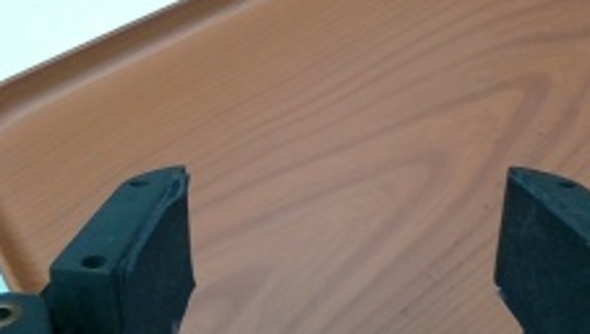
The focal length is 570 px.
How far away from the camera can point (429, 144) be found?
207 millimetres

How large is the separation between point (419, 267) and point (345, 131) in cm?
6.5

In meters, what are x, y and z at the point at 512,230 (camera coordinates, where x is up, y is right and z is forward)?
(-0.012, 0.040, 0.101)

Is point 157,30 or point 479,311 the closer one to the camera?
point 479,311

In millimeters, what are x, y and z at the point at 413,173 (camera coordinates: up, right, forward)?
(-3, 42, 198)

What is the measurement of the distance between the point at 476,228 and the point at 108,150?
138 mm

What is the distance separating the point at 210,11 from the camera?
27.7cm

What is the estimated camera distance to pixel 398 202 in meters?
0.190

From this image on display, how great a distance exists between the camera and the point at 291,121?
0.222m

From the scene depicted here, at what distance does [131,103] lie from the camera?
0.781 ft

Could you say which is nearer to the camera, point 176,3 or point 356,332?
point 356,332

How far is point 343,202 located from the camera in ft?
0.629

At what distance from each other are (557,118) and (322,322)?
4.76 inches

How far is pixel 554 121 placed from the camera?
21.0 centimetres

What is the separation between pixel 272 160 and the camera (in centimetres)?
20.8

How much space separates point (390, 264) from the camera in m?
0.173

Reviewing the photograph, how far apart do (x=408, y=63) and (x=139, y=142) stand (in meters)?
0.115

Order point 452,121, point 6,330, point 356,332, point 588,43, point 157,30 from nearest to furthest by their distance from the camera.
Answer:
1. point 6,330
2. point 356,332
3. point 452,121
4. point 588,43
5. point 157,30

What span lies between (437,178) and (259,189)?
0.203 ft

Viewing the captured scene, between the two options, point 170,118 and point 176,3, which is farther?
point 176,3

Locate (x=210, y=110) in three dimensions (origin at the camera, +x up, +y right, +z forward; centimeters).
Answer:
(2.2, -3.4, 23.0)

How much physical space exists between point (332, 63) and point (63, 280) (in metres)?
0.187

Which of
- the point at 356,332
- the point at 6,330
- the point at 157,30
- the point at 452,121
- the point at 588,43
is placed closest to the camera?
the point at 6,330
